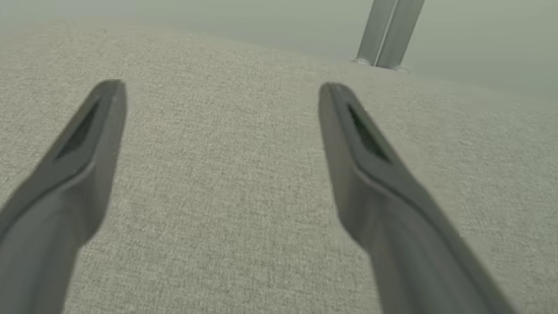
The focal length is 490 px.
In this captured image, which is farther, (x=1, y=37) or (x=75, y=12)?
(x=75, y=12)

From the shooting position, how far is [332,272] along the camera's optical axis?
27.1 cm

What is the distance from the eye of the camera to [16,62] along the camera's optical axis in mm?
379

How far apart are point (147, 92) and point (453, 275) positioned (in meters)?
0.329

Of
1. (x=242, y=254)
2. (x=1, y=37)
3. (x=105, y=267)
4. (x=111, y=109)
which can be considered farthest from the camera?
(x=1, y=37)

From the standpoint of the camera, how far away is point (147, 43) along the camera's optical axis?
438mm

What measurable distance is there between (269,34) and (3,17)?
0.487 meters

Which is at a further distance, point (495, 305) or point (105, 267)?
point (105, 267)

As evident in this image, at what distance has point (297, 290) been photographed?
0.258 meters

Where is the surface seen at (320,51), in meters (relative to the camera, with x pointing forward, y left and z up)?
(0.813, -0.071, 0.177)

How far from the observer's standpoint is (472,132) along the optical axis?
0.414 meters

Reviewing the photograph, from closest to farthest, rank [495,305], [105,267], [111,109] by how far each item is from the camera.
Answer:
[495,305] → [111,109] → [105,267]

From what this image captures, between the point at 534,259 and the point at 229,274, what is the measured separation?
17.8cm

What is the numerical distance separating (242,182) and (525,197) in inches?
7.54

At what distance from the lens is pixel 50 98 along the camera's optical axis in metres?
0.342

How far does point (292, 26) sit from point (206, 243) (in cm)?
58.6

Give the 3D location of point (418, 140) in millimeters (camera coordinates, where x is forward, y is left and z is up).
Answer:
(384, -103, 14)

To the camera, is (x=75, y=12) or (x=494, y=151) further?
(x=75, y=12)

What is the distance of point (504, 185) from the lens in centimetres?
36.1

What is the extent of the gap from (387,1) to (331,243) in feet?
1.891

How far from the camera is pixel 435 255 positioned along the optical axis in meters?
0.074

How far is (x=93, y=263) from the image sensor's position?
24.2 centimetres

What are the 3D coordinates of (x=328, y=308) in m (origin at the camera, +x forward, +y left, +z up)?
(0.254, -0.023, -0.072)
